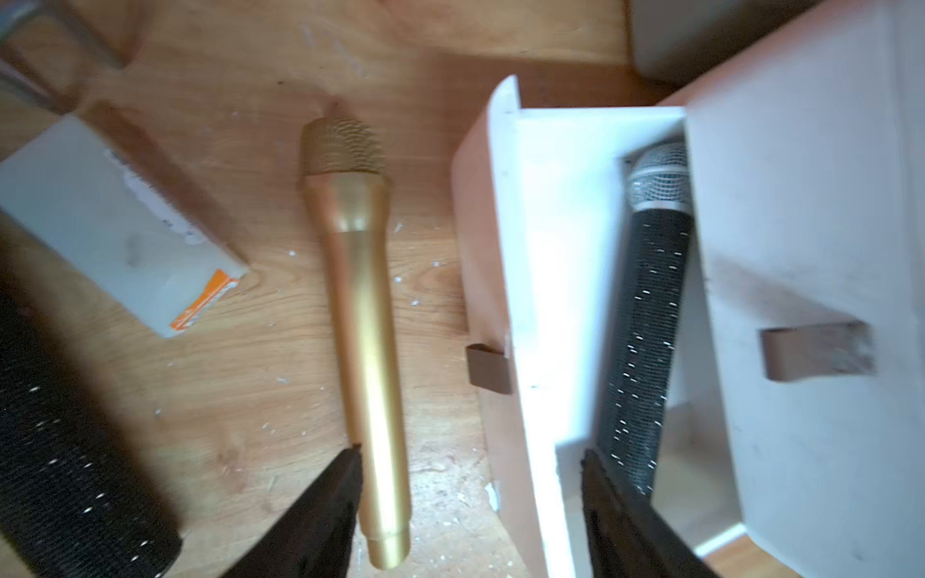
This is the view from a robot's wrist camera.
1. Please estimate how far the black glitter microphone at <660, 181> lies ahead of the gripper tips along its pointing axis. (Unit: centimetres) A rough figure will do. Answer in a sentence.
Along the tool axis, the black glitter microphone at <660, 181> sits beyond the tool tip by 16 cm.
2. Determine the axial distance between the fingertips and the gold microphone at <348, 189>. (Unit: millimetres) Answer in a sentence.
The remaining forward travel before the fingers are even with the gold microphone at <348, 189> is 103 mm.
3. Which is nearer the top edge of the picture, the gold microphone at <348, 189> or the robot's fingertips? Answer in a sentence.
The gold microphone at <348, 189> is nearer the top of the picture than the robot's fingertips.
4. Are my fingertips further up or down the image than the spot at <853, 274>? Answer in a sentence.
The fingertips are further down in the image.
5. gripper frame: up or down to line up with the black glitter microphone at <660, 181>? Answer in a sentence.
In the gripper frame, pointing straight at the black glitter microphone at <660, 181> requires the gripper to move up.
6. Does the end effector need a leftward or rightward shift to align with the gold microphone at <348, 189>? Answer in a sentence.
The gold microphone at <348, 189> lies to the gripper's left.
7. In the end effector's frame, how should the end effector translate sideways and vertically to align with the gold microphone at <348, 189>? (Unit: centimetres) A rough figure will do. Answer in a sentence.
The in-plane displacement from the gripper axis to the gold microphone at <348, 189> amounts to 6 cm left and 5 cm up.
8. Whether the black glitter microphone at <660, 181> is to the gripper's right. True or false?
true
